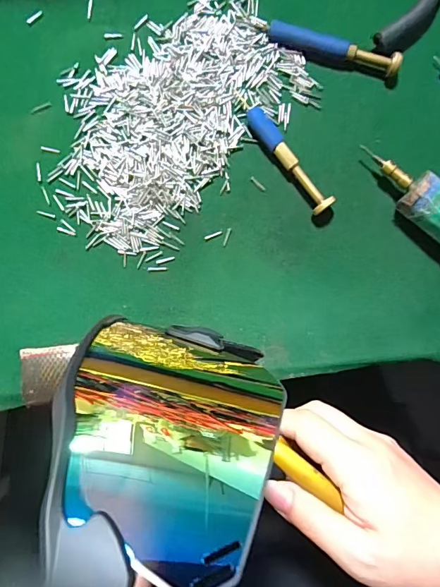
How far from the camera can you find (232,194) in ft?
0.90

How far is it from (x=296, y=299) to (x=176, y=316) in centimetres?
7.8

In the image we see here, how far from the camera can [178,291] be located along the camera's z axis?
0.882ft

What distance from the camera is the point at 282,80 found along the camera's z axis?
0.906 ft

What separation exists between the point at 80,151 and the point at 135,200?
4.7cm

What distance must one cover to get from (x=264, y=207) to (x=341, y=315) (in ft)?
0.28

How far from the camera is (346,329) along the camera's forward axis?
272mm

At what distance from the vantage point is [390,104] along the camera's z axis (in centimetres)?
28.1

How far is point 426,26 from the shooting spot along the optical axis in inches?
11.02

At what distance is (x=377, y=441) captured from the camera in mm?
221

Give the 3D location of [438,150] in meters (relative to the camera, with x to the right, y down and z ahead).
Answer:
(0.144, -0.094, 0.276)

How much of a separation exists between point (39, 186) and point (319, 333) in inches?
7.93

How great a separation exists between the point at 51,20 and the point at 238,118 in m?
0.14

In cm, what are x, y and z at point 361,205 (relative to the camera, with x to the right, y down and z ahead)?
(9.3, -5.8, 27.6)

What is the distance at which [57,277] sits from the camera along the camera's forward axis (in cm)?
26.7

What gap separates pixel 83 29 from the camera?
0.27 metres

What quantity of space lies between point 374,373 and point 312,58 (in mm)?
334

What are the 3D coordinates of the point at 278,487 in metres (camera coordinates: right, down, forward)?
(0.030, 0.101, 0.220)
